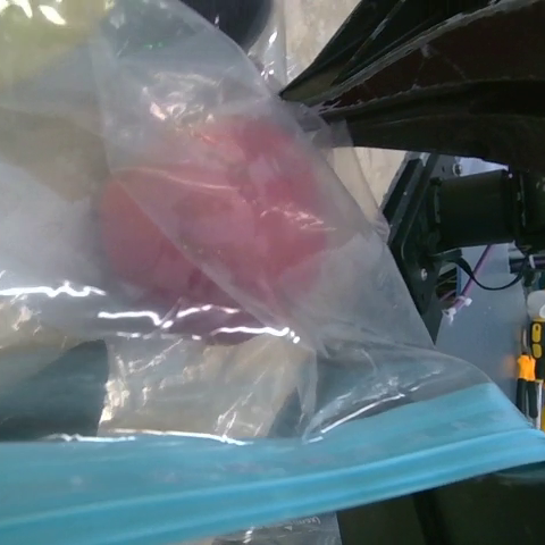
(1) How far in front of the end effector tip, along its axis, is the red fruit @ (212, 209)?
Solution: 6.3 centimeters
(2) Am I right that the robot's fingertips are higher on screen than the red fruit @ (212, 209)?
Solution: no
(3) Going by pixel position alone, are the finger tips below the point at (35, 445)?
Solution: no
